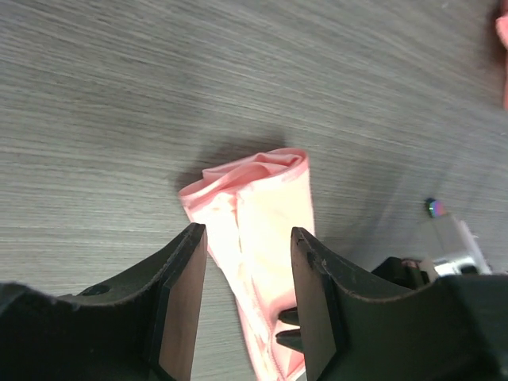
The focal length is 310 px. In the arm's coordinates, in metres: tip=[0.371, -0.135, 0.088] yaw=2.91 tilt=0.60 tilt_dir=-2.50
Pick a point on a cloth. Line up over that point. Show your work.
Cloth: pixel (249, 200)
Where the gripper would land: (211, 187)
Offset right in the image: about 0.021 m
Offset up in the image: about -0.008 m
Image right, in the arm's axes = (cos(yaw), sin(yaw)) = (cos(2.91), sin(2.91)) = (-0.973, 0.230)
Image up, in the arm's axes = (-sin(yaw), cos(yaw)) = (-0.230, -0.973)
Move = offset right * image right + offset up * image up = 0.021 * (-0.973, 0.230) + (-0.008) * (-0.230, -0.973) = (-0.019, 0.013) m
Goal = tip + move = (0.371, -0.135) + (-0.019, 0.013) = (0.352, -0.122) m
Length of the move = sqrt((-0.019)^2 + 0.013^2) = 0.023 m
Lined up before the move (within 0.02 m)? 0.023 >= 0.02, so no
